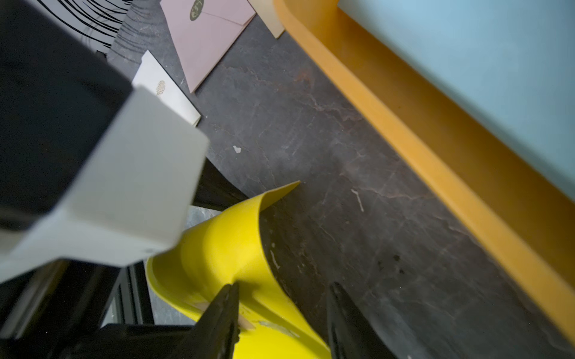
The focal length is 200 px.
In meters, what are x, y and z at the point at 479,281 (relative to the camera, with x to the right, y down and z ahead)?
(0.091, 0.044, 0.092)

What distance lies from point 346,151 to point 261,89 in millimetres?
99

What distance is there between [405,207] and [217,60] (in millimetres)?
227

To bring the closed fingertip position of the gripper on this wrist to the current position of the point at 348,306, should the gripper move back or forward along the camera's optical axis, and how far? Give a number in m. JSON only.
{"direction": "back", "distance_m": 0.019}

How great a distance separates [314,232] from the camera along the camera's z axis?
138 mm

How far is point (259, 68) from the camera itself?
0.620 feet

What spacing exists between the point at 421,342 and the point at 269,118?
165 millimetres

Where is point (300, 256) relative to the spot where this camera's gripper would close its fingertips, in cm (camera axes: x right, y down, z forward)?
(1.2, 0.0, 4.5)

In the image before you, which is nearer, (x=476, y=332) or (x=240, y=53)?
(x=476, y=332)

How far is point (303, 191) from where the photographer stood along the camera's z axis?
0.15 metres

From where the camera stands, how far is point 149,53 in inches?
12.91

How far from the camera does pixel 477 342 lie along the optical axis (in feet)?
0.29

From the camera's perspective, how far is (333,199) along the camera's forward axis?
0.439 feet

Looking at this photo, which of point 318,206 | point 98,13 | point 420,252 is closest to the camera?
point 420,252

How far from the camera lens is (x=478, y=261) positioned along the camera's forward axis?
0.09 meters

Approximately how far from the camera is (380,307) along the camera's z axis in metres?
0.11

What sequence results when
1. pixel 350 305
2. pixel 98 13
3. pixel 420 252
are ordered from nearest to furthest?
pixel 350 305
pixel 420 252
pixel 98 13

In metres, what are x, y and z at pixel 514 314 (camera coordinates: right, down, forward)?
(0.099, 0.054, 0.085)

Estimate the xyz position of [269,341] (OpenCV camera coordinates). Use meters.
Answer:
(-0.008, 0.094, 0.124)

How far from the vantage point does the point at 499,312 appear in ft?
0.29

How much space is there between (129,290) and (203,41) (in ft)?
1.00

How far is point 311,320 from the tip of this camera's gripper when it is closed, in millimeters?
52

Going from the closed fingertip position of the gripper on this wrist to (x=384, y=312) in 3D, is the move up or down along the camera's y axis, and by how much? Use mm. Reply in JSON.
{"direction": "down", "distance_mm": 18}

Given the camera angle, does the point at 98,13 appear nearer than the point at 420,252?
No

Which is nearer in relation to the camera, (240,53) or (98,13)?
(240,53)

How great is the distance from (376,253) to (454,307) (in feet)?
0.13

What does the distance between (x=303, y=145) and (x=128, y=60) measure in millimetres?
424
